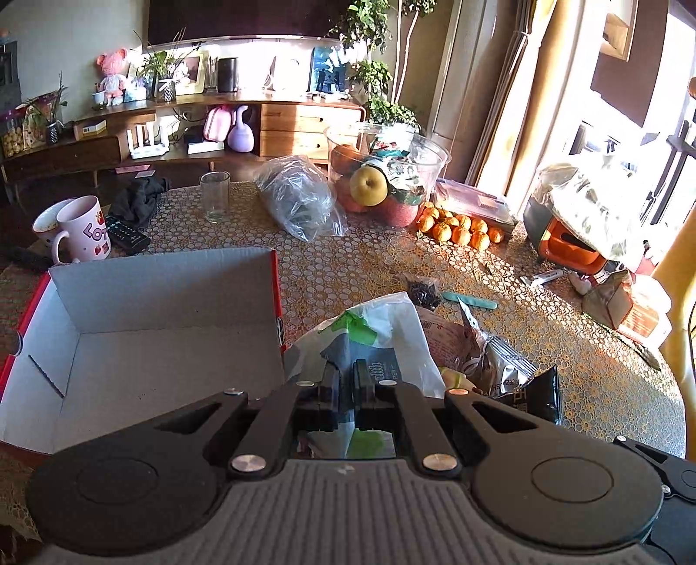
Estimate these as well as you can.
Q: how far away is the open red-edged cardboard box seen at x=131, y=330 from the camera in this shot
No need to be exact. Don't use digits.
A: Thirty-four centimetres
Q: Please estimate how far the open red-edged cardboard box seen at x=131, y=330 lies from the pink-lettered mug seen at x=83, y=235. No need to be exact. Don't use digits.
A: Nineteen centimetres
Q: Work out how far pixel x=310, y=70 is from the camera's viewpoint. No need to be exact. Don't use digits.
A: One hundred fifty-one centimetres
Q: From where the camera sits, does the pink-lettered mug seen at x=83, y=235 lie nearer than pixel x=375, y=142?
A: Yes
